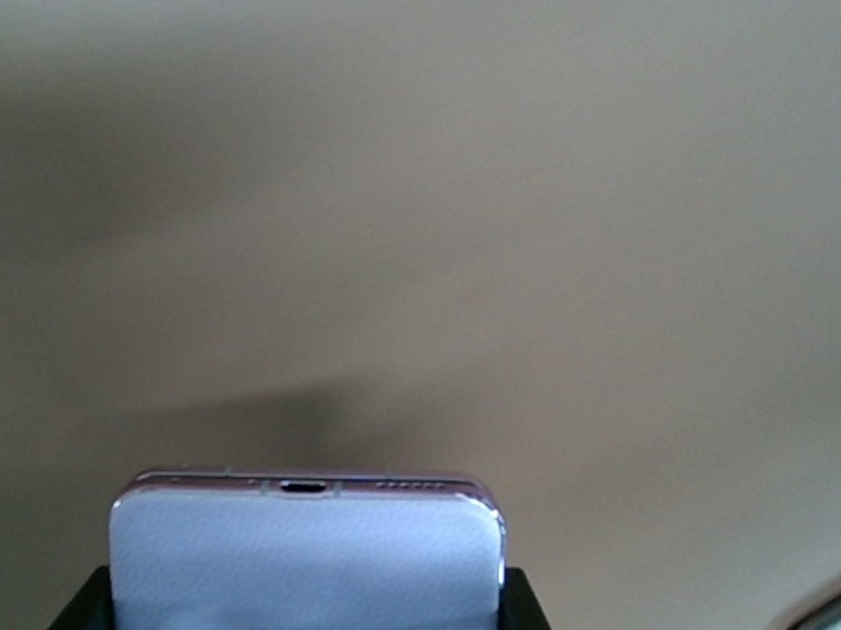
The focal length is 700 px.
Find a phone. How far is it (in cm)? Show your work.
Location: (305, 612)
Endpoints: (116, 612), (496, 612)
Size in pixels = 496 - 116 = 380 px
Real size ≈ 7.4 cm
Distance = focal length × real size / size in pixels = 700 × 7.4 / 380 = 13.6 cm
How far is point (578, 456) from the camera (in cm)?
25.9
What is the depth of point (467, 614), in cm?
13.5
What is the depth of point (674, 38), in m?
0.204
